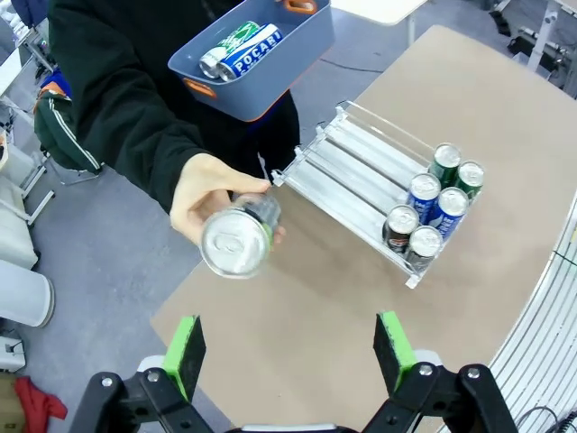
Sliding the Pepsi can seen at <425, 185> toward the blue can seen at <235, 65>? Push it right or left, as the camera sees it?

left

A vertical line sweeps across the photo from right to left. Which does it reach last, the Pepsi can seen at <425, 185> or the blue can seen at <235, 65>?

the blue can

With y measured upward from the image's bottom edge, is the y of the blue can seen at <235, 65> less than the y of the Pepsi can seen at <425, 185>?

no

